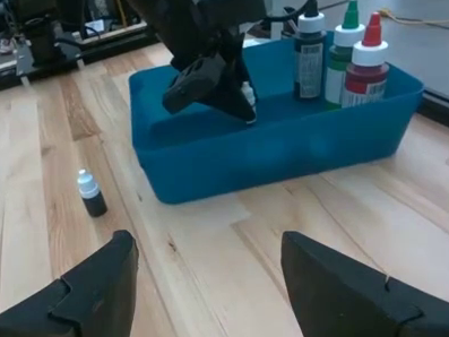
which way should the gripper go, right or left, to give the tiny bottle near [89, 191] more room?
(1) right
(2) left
(1)
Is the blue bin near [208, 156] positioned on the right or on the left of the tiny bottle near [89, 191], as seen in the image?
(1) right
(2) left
(1)
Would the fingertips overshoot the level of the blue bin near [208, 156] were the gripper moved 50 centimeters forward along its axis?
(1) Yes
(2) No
(1)
